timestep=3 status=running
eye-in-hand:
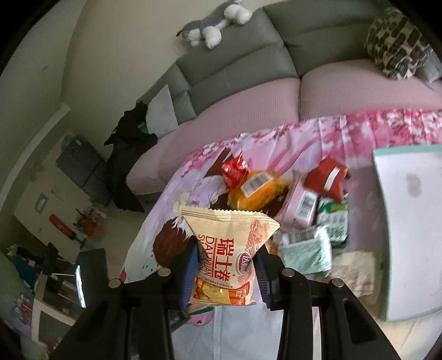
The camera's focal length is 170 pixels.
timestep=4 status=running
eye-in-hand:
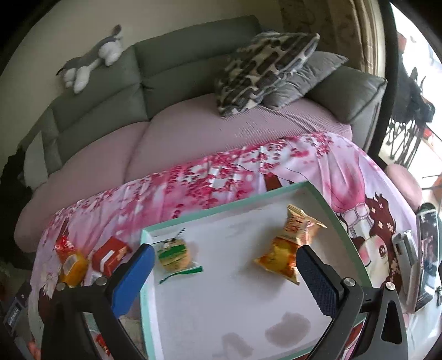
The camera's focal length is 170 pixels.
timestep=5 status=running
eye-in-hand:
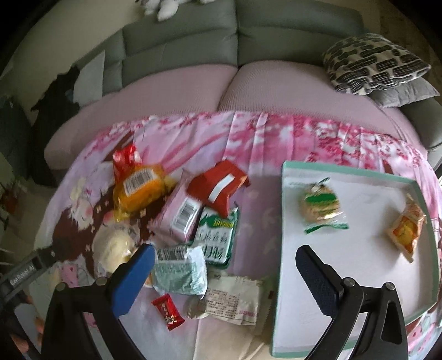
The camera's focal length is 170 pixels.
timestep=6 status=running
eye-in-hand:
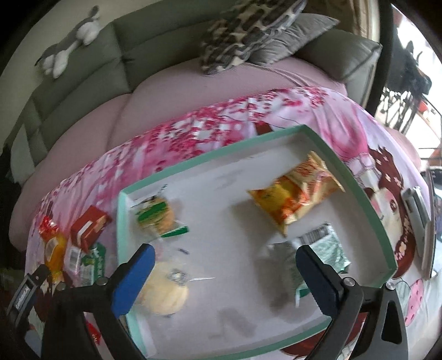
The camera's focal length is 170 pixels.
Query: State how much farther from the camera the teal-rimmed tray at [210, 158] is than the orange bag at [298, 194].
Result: That's about 6.6cm.
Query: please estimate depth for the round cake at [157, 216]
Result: I'd estimate 18.7cm.
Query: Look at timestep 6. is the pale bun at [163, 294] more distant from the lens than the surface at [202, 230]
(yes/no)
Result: No.
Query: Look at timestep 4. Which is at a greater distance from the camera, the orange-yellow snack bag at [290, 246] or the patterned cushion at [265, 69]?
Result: The patterned cushion sits farther back.
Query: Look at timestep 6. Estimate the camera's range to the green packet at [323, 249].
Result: Its depth is about 12.8cm.
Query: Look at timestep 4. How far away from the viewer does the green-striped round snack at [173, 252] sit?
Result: I'd say 22.5cm.
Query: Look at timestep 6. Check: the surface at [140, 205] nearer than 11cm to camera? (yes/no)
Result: No.
